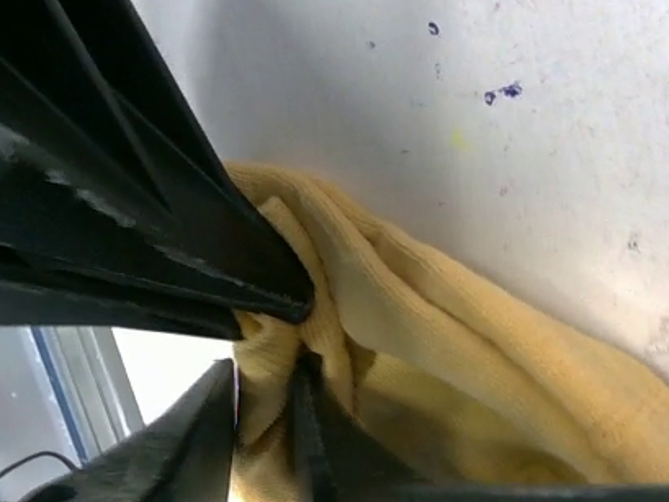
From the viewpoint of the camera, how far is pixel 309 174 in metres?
0.136

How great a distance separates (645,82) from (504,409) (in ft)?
0.173

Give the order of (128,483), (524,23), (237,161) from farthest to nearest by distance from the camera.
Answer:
1. (237,161)
2. (524,23)
3. (128,483)

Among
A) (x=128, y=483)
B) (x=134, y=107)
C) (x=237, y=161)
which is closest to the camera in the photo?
(x=128, y=483)

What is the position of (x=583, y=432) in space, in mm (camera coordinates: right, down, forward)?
(37, 27, 97)

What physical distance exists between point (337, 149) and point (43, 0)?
0.059 m

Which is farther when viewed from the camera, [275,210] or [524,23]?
[275,210]

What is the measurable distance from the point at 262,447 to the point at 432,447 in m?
0.038

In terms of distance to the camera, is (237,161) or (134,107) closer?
(134,107)

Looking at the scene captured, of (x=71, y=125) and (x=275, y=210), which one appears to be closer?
(x=71, y=125)

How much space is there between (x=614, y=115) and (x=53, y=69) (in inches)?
3.24

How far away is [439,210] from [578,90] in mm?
31

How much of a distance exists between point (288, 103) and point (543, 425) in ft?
0.262

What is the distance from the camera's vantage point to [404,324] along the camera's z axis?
115mm

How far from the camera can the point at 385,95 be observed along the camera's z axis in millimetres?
118

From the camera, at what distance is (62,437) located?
315mm

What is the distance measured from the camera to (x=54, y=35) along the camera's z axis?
97 millimetres

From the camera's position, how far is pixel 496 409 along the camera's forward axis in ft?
0.355

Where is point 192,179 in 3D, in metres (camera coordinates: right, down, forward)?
(-0.026, -0.013, 0.117)

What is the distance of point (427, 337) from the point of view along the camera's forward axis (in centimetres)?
11.2

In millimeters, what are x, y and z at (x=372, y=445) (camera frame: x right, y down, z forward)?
(5, 29, 93)

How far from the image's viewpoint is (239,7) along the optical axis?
138 millimetres

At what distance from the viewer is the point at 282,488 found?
14.4cm
